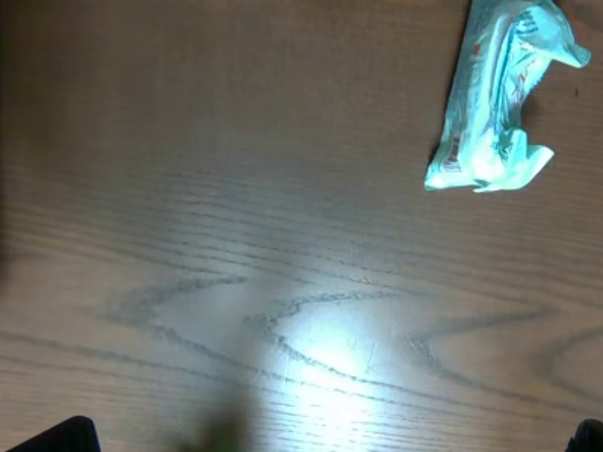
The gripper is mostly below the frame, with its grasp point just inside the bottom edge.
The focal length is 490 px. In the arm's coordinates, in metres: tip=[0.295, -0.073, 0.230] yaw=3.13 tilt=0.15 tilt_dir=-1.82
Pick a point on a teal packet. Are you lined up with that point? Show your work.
Teal packet: pixel (519, 37)
Going straight down, the gripper lands at: (317, 212)
Gap right in the image ≈ 0.102 m
Gap up in the image ≈ 0.100 m
Image right, in the arm's axes = (cos(yaw), sin(yaw)) = (cos(3.13), sin(3.13)) = (-1.000, 0.012)
Image up, in the arm's axes = (-sin(yaw), cos(yaw)) = (-0.012, -1.000)
Move = gap right · image right + gap up · image up = 0.102 · (-1.000, 0.012) + 0.100 · (-0.012, -1.000) = (-0.103, -0.099) m
New position = tip + move = (0.295, -0.073) + (-0.103, -0.099) = (0.192, -0.172) m
Distance to move = √((-0.103)² + (-0.099)²) = 0.143 m
Lined up (within 0.02 m)? 0.143 ≥ 0.02, so no
